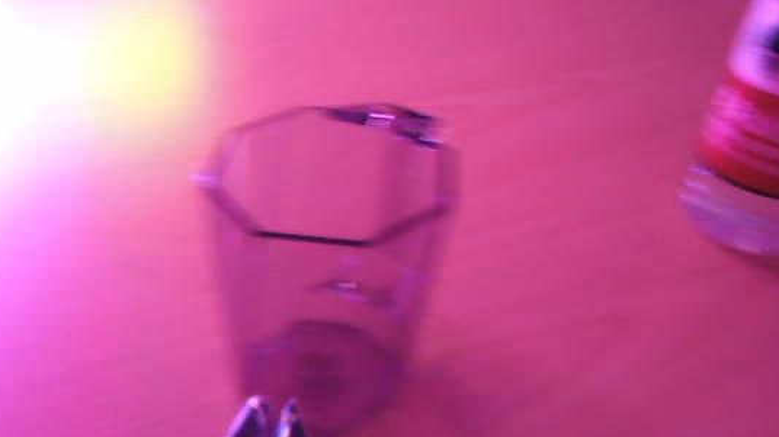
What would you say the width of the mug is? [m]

0.073 m.

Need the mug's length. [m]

0.117 m.

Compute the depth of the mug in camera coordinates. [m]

0.188 m.

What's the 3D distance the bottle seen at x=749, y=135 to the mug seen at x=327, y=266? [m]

0.243 m.

